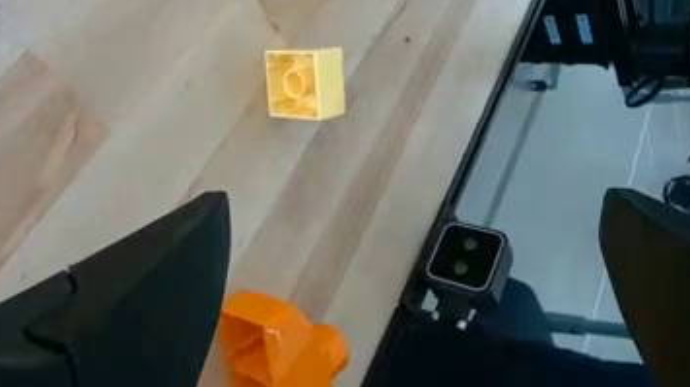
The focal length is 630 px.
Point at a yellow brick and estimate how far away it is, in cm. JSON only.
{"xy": [304, 80], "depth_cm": 28.9}
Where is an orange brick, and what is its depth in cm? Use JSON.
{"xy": [278, 356], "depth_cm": 27.1}
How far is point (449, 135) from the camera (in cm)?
45.0
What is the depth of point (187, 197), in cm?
26.6
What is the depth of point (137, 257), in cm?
7.8
